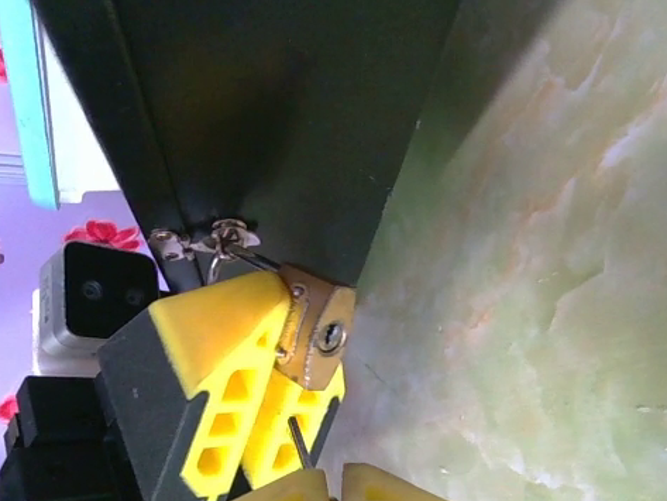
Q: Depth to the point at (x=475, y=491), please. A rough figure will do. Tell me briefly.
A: Roughly 196 millimetres from the viewpoint.
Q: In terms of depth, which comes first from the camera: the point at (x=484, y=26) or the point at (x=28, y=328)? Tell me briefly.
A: It's the point at (x=484, y=26).
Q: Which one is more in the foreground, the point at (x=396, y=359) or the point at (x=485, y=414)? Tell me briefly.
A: the point at (x=485, y=414)
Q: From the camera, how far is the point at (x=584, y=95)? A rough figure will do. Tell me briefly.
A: 158 millimetres.
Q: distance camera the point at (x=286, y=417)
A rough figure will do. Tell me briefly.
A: Roughly 164 millimetres from the viewpoint.
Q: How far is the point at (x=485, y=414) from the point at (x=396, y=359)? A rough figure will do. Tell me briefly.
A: 67 millimetres
